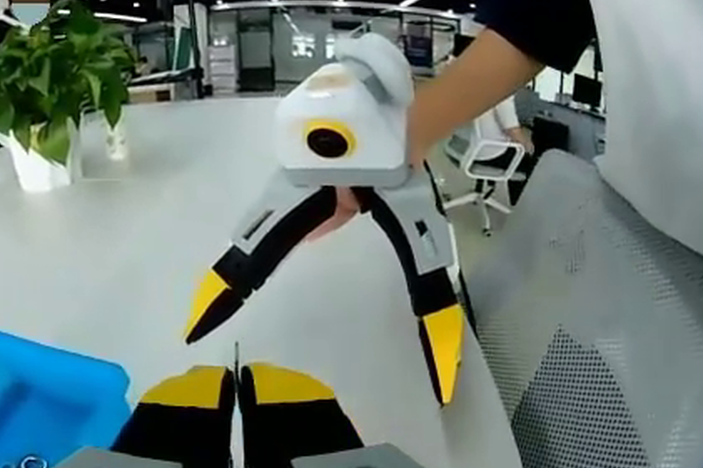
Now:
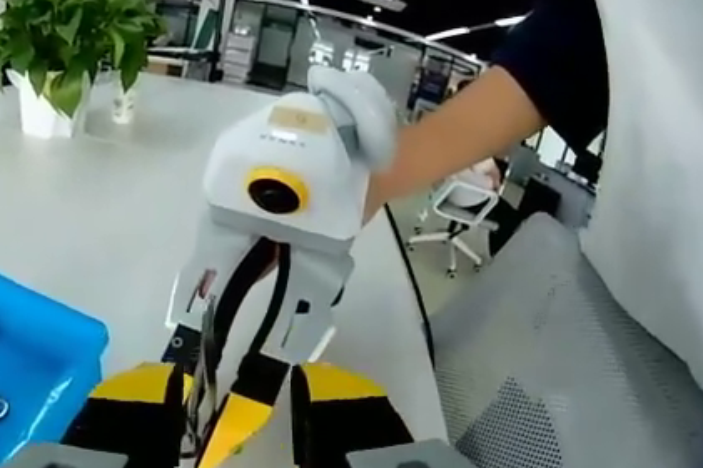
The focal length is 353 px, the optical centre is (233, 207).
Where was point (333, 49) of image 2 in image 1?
[313, 38]
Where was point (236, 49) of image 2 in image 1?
[219, 60]
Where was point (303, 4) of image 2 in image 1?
[273, 1]
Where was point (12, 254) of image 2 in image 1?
[30, 312]
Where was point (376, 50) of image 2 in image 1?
[355, 29]
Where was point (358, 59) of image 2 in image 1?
[339, 42]
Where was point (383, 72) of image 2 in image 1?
hidden
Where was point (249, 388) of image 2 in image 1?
moved
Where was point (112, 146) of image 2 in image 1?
[113, 183]
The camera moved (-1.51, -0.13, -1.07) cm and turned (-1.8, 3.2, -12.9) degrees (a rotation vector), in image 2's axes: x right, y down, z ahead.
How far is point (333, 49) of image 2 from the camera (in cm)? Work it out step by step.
Match in image 1: (313, 38)
Lens distortion: too large to triangulate
Depth: about 492.4 cm
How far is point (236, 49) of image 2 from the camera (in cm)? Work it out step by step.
Match in image 1: (219, 60)
Lens distortion: too large to triangulate
Depth: about 501.3 cm
